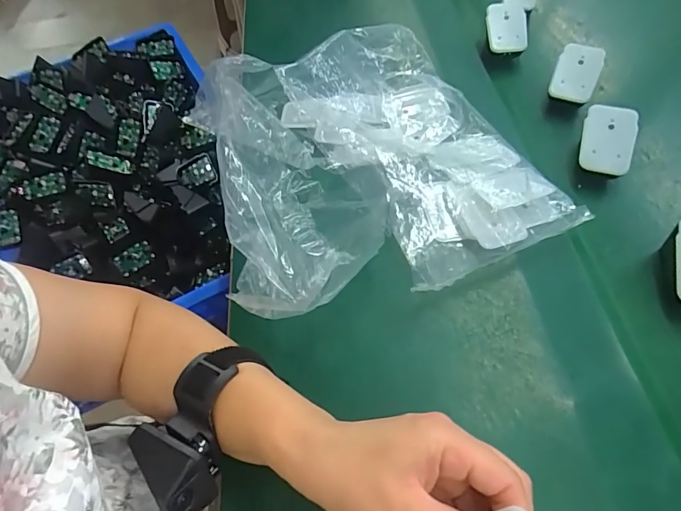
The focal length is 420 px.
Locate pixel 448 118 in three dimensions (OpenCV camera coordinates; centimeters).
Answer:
(10.8, -13.7, 42.2)

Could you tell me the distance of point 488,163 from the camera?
1.255ft

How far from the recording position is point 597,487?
265 mm

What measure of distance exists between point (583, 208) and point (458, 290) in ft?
0.391

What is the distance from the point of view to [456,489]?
0.724 feet

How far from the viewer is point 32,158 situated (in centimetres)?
63.4

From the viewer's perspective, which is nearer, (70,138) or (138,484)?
(138,484)

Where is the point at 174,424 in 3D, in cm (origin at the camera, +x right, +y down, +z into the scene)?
(-10.4, 10.5, 26.3)

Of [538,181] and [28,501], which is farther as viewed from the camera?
[538,181]

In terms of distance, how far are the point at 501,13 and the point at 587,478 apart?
0.465 m

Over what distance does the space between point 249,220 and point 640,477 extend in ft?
1.013

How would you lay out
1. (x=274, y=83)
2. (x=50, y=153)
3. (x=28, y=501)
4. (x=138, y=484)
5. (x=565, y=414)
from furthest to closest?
(x=50, y=153)
(x=274, y=83)
(x=138, y=484)
(x=565, y=414)
(x=28, y=501)

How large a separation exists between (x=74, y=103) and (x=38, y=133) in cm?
7.4

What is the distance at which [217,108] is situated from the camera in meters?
0.458

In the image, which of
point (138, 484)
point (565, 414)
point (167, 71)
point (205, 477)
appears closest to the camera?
point (205, 477)

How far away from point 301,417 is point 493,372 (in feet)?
0.502

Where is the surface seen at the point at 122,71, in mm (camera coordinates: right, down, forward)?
(-365, -309, 706)

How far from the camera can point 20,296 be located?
233 millimetres

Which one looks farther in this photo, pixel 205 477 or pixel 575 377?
pixel 575 377

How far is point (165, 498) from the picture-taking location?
0.740 ft

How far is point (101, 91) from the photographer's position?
67.8 centimetres

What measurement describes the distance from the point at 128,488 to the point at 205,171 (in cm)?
43.0

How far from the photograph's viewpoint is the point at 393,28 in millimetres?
467
